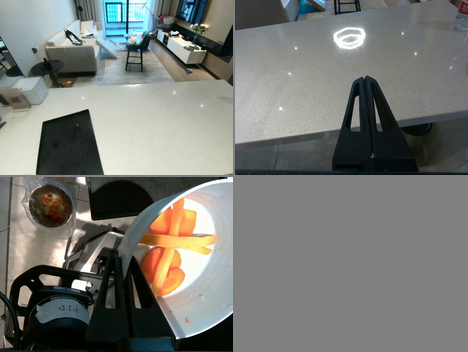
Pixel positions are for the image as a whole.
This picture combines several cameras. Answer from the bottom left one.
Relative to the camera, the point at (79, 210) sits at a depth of 1.021m.
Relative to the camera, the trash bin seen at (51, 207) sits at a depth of 0.800m.
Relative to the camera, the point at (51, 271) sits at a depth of 0.248m.
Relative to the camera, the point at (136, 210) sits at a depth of 0.284m.
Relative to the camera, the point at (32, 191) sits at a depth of 0.712m.
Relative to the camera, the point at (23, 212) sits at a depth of 0.937m.
